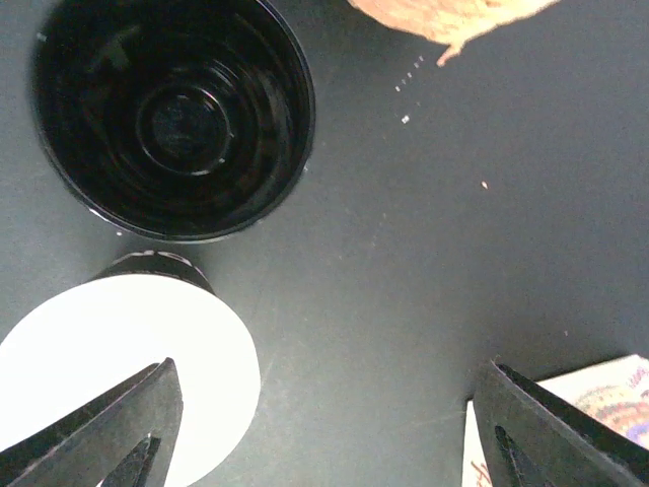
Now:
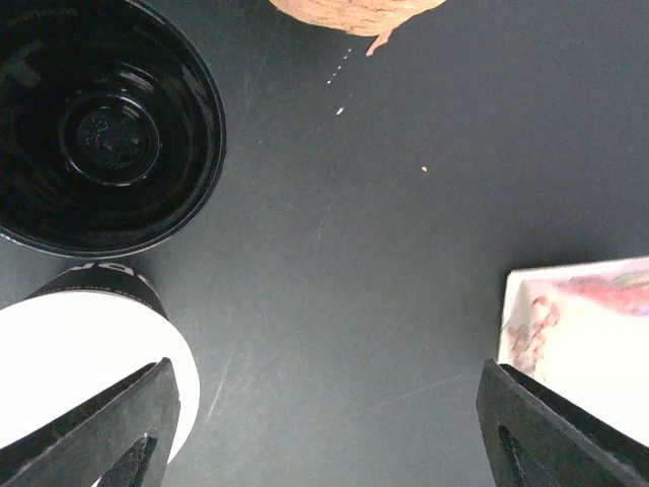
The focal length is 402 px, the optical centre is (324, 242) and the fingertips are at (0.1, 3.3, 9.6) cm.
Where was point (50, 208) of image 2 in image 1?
[125, 188]
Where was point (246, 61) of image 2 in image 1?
[319, 62]
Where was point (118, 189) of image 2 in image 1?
[186, 178]
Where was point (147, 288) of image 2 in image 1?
[204, 280]
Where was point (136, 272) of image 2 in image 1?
[193, 264]
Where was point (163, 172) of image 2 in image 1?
[232, 166]
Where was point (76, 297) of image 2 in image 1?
[141, 280]
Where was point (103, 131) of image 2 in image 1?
[178, 120]
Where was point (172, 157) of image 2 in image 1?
[243, 152]
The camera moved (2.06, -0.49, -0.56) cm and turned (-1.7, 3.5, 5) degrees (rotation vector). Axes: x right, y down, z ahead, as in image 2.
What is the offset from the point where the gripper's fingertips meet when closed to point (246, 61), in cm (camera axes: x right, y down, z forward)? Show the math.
In image 1: (319, 62)
Lens distortion: small
Corrected for the turn = (319, 62) rotated by (1.7, -3.5, -5) degrees = (278, 49)
Disparity in x = 278 - 246 = 32 px
Pixels from centre = 278 - 324 = -46 px
Depth = (focal length * move right - pixels from centre * move ahead) / disparity = (402 * 2.06 - (-46) * (-0.56)) / 32 = (828.12 - 25.76) / 32 = 802.36 / 32 = 25.1 cm
Right of the camera = (x - centre x) * depth / focal length = (246 - 324) * 25.1 / 402 = -4.9 cm
Down from the camera = (y - centre y) * depth / focal length = (61 - 242) * 25.1 / 402 = -11.3 cm
Offset = (right, down, depth) - fingertips = (-4.9, -11.3, 25.1) - (0.1, 3.3, 9.6) = (-5.0, -14.6, 15.5) cm
Between the fingers? no
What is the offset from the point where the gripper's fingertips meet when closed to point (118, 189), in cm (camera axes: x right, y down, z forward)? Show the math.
In image 1: (186, 178)
Lens distortion: small
Corrected for the turn = (186, 178) rotated by (1.7, -3.5, -5) degrees = (151, 178)
Disparity in x = 151 - 118 = 33 px
Pixels from centre = 151 - 324 = -173 px
Depth = (focal length * move right - pixels from centre * move ahead) / disparity = (402 * 2.06 - (-173) * (-0.56)) / 33 = (828.12 - 96.88) / 33 = 731.24 / 33 = 22.2 cm
Right of the camera = (x - centre x) * depth / focal length = (118 - 324) * 22.2 / 402 = -11.4 cm
Down from the camera = (y - centre y) * depth / focal length = (189 - 242) * 22.2 / 402 = -2.9 cm
Offset = (right, down, depth) - fingertips = (-11.4, -2.9, 22.2) - (0.1, 3.3, 9.6) = (-11.5, -6.2, 12.6) cm
Between the fingers? no
